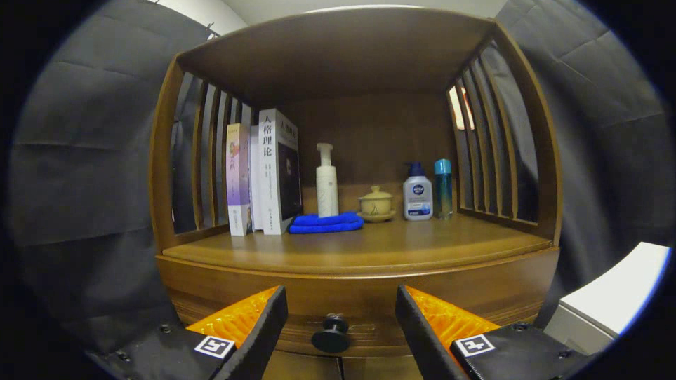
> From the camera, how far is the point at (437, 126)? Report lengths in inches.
21.4 in.
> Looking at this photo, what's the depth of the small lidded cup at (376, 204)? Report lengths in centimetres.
47.4 cm.
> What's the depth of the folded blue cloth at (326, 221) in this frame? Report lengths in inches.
16.2 in.
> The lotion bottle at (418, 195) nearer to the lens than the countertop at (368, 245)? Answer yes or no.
No.
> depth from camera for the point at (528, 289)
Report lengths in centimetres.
17.6 cm.
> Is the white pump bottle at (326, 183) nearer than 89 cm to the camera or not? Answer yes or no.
Yes.
